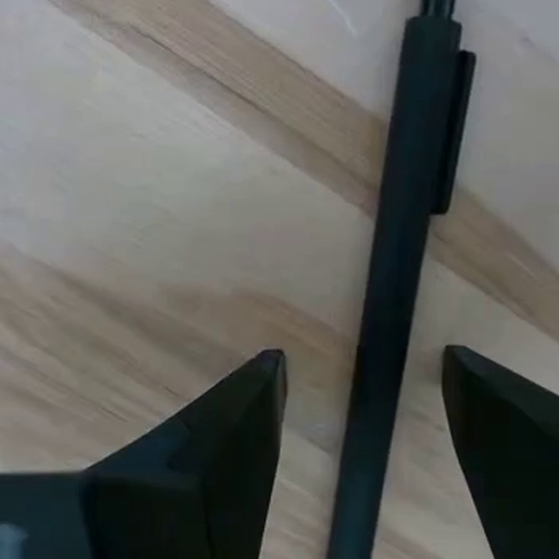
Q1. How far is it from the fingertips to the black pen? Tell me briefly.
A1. About 6.1 centimetres from the black pen.

